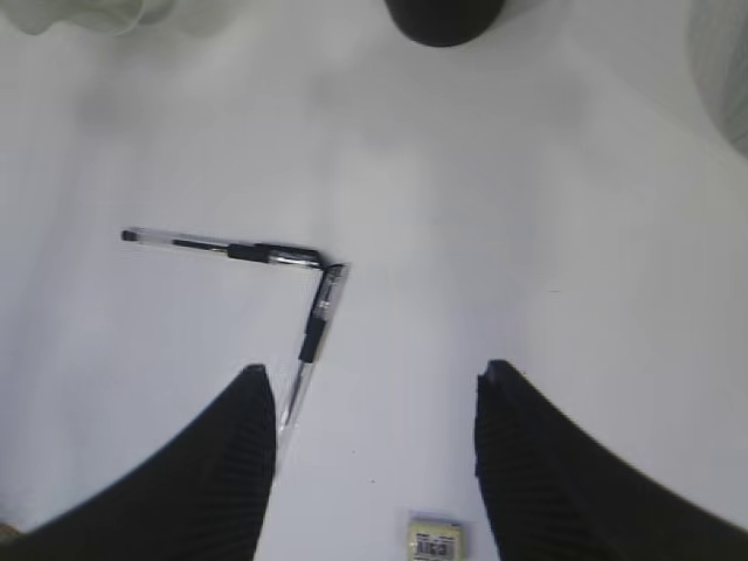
Is the target, the eraser at pixel [435, 541], left or right of where the fingers are? Answer: right
Could you tell me how far to the left or right the pens at pixel [223, 248] is from the fingers? I need it in cm. Roughly is fine. Answer: left by 10 centimeters
Estimate how far from the lens the eraser at pixel [435, 541] is. I need it in cm. Roughly is fine. Answer: 35 centimeters
Distance the end effector must still advance to draw even with the pens at pixel [223, 248]? I need it in cm. Roughly is fine. Answer: 27 centimeters
